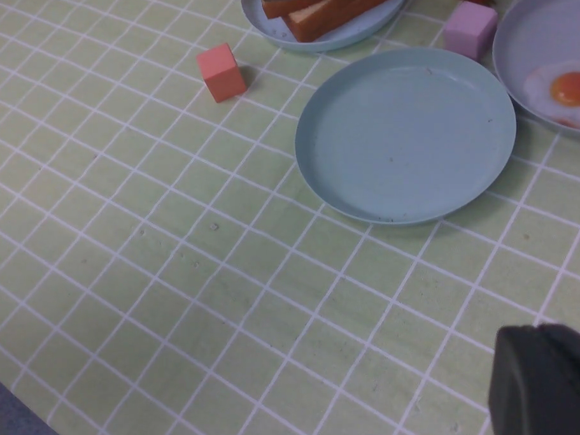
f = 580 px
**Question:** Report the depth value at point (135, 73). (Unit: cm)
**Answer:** Around 64.4 cm.

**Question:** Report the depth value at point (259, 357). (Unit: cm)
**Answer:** Around 44.6 cm.

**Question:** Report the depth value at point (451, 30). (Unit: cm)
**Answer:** Around 51.8 cm.

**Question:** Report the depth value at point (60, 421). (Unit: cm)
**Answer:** Around 46.3 cm.

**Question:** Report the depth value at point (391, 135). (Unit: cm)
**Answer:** Around 51.6 cm.

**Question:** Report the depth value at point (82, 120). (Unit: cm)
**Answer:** Around 62.9 cm.

